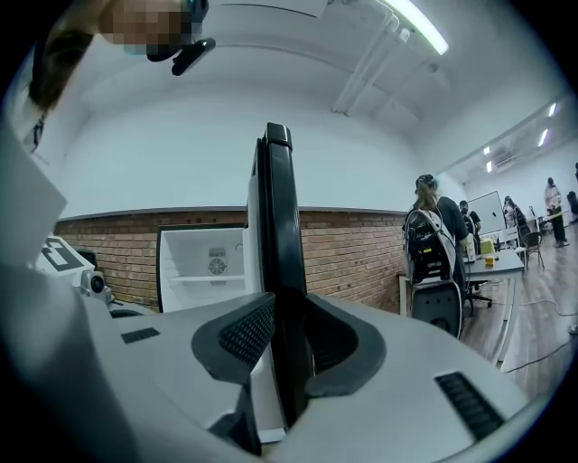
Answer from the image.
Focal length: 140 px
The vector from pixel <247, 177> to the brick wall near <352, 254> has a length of 1081 millimetres.
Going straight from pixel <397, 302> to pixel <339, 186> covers 1441 millimetres.
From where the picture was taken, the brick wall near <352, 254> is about 1158 millimetres away.
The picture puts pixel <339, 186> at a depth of 1129 millimetres.
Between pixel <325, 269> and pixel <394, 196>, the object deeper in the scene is pixel <394, 196>.
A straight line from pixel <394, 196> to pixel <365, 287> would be 1062 millimetres long.
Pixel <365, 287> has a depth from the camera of 1119 millimetres.
